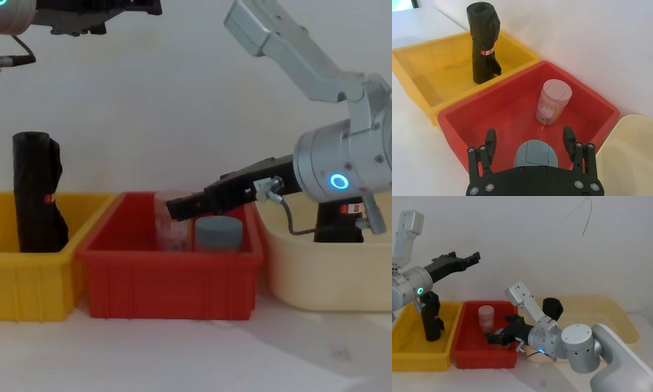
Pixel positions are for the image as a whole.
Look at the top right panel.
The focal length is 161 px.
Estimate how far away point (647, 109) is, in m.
0.27
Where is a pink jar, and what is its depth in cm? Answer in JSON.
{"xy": [553, 102], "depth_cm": 25.9}
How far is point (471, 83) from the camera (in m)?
0.36
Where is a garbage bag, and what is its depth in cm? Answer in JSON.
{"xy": [484, 41], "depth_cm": 27.6}
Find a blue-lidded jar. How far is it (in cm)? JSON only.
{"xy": [536, 152], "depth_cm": 18.6}
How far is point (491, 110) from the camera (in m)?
0.30
